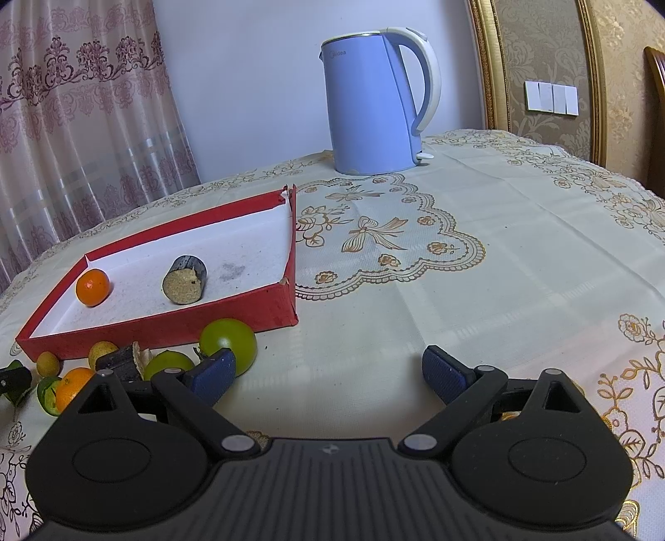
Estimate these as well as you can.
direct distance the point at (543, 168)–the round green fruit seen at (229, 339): 49 centimeters
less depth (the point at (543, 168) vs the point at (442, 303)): the point at (442, 303)
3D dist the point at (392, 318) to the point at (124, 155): 127 centimeters
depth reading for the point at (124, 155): 97 centimeters
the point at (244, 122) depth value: 110 centimeters
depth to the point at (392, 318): 19 centimeters
